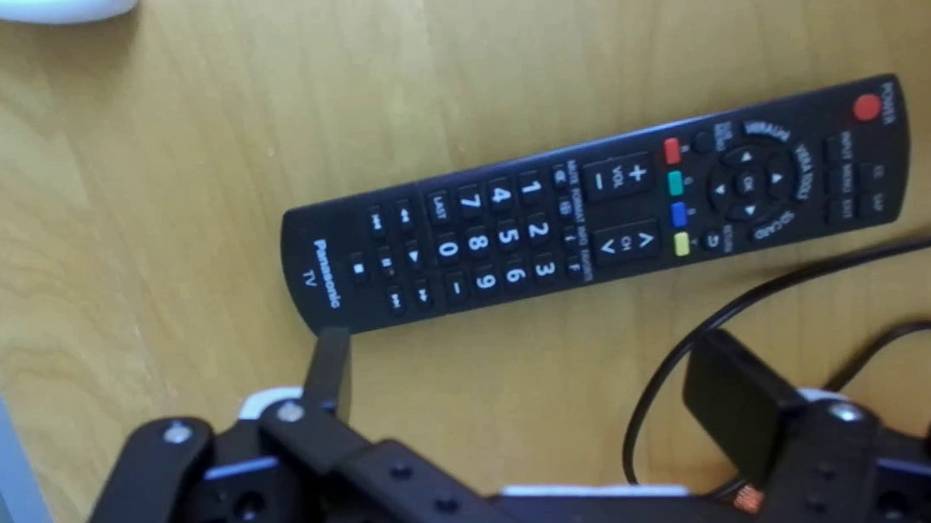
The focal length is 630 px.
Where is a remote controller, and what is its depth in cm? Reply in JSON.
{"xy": [775, 173], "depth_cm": 20.3}
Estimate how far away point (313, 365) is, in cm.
13.7
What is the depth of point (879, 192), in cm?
20.5
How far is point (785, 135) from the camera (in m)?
0.199
